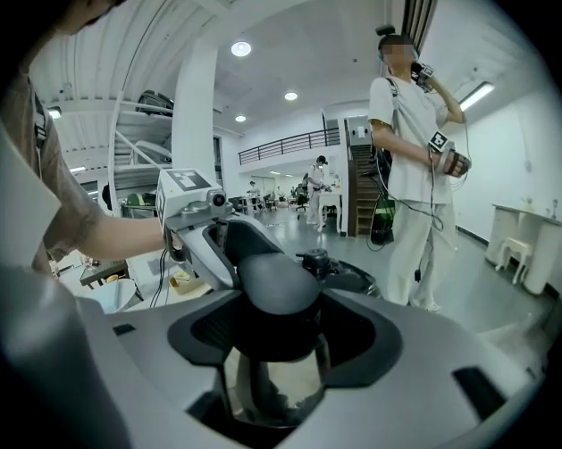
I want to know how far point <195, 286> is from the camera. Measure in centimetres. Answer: The depth is 49.6cm.
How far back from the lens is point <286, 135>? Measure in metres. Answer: Maybe 5.711m.
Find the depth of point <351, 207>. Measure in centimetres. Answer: Maybe 206.8cm.
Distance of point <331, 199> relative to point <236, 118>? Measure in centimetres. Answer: It's about 643.4cm.
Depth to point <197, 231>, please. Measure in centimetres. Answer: About 14.1cm from the camera.
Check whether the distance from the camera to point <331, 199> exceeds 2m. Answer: yes
